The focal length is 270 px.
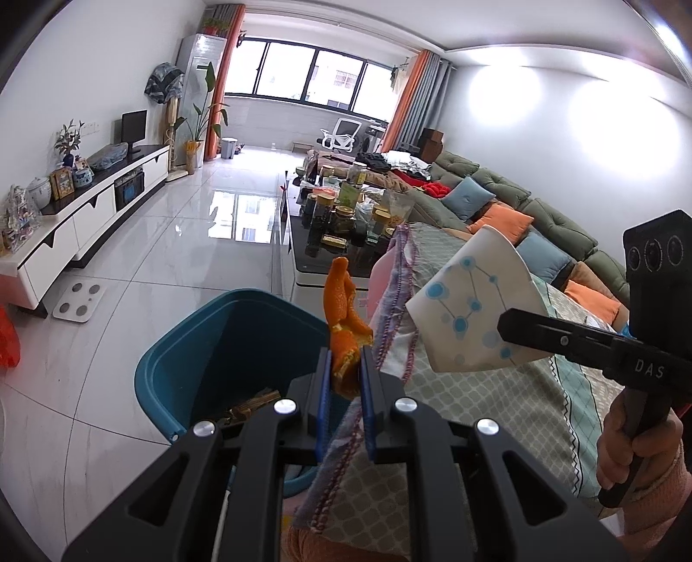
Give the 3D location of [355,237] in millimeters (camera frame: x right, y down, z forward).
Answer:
(31, -203, 1076)

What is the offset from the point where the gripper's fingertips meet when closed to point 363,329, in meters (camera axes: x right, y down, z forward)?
(0.008, -0.012, 0.011)

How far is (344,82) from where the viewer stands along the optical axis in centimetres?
355.7

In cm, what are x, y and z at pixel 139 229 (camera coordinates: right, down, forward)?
(-139.8, -38.5, 136.0)

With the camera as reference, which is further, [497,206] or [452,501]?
[497,206]

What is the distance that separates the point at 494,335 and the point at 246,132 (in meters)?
4.64

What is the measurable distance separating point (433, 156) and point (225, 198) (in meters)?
2.50

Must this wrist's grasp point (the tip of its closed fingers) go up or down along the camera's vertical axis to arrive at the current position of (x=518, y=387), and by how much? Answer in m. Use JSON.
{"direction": "down", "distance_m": 0.059}

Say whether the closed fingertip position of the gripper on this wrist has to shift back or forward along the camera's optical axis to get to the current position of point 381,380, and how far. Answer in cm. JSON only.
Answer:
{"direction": "back", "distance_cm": 3.6}

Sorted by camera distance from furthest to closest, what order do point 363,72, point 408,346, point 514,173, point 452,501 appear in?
point 363,72 → point 514,173 → point 408,346 → point 452,501

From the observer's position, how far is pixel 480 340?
6.12 inches

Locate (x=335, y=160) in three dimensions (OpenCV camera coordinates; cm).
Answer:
(-11.0, -117.5, 228.5)

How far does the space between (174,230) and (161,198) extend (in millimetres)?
646

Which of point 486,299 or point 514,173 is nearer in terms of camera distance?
point 486,299

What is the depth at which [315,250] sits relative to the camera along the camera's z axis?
954 mm

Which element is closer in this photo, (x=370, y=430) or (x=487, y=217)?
(x=370, y=430)

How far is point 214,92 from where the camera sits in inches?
86.79

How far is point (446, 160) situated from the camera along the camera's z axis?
256.0cm

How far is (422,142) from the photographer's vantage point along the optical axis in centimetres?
303.3

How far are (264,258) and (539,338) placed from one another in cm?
152.6

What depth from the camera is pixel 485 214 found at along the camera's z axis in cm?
182.1

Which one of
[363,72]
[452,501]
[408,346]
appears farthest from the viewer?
[363,72]

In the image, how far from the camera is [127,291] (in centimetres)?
97.2

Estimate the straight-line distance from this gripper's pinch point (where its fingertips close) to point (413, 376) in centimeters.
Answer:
7.6

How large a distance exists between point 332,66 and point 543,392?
4.97m

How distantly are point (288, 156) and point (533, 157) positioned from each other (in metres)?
3.38

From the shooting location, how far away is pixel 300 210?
1220 mm
